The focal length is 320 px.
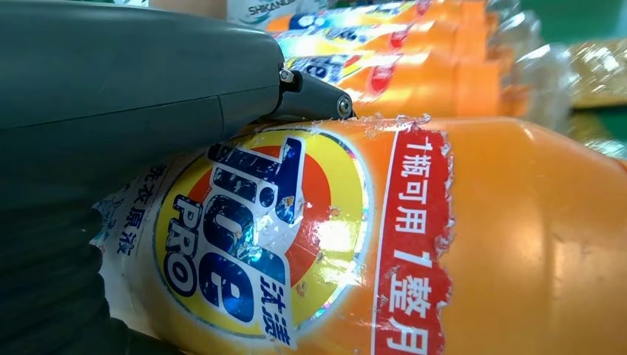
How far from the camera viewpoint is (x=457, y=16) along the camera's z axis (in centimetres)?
37.1
